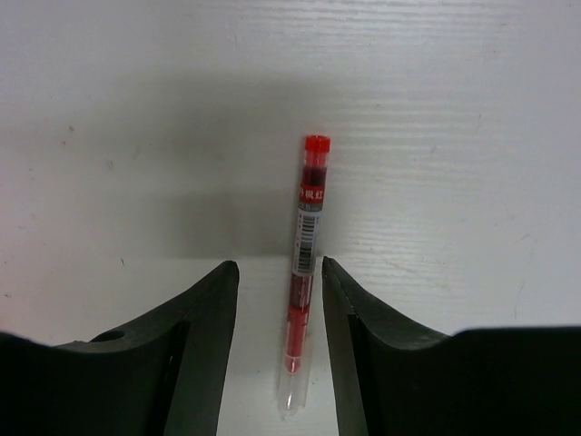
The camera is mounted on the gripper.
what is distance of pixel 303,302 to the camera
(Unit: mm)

162 millimeters

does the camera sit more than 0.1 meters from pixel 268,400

yes

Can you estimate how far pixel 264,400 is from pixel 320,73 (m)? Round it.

0.16 meters

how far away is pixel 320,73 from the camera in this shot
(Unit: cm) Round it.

13 centimeters

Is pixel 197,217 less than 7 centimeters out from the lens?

no

